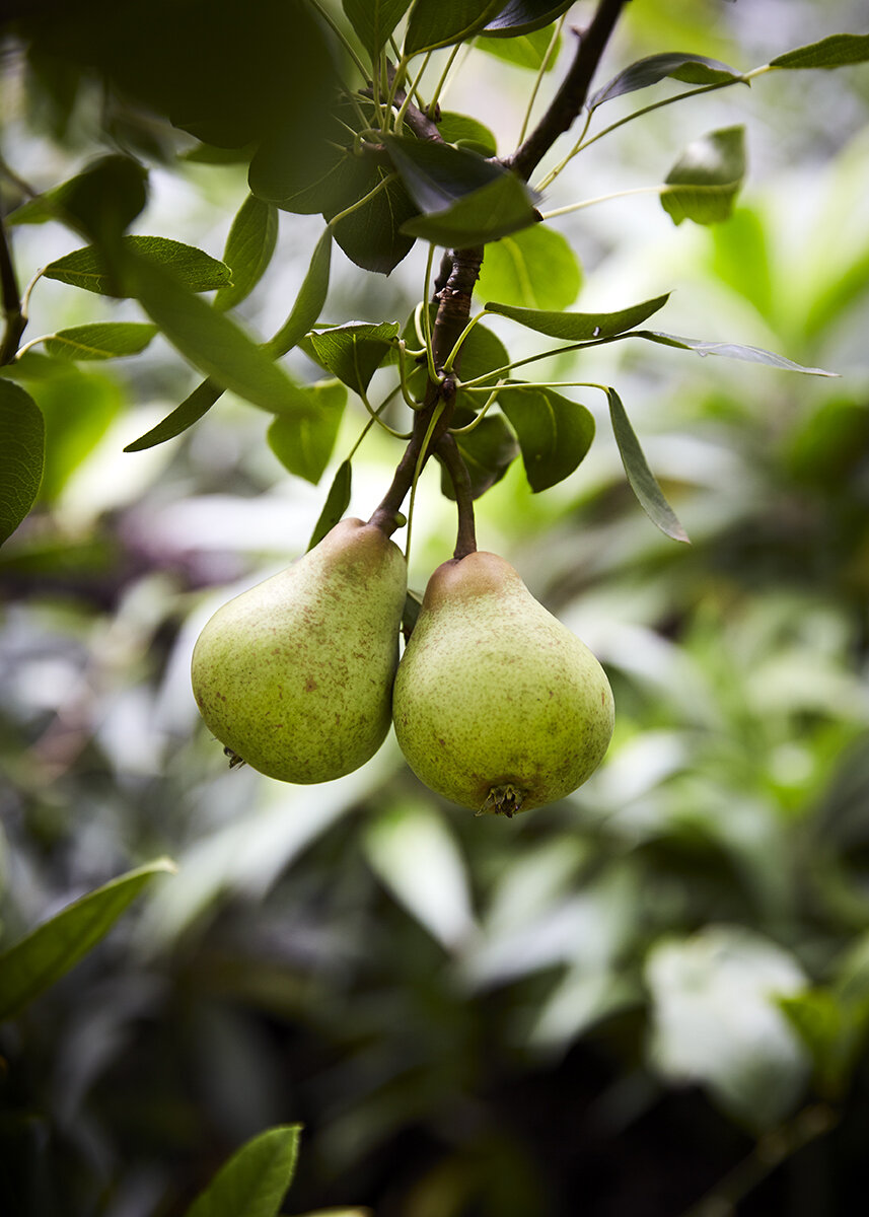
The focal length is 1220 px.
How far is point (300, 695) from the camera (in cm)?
35.8
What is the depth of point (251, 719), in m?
0.36
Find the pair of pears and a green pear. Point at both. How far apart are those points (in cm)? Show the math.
Pair of pears: pixel (441, 692), depth ≈ 35.5 cm
Green pear: pixel (308, 658), depth ≈ 36.3 cm
Gap in the image plane ≈ 4.1 cm
Depth gap = 36.3 - 35.5 = 0.8 cm
Straight-line distance = sqrt(gap in the image plane^2 + depth gap^2) = sqrt(4.1^2 + 0.8^2) = 4.2 cm
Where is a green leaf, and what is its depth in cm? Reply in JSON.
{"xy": [727, 352], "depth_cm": 37.8}
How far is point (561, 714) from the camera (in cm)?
35.3
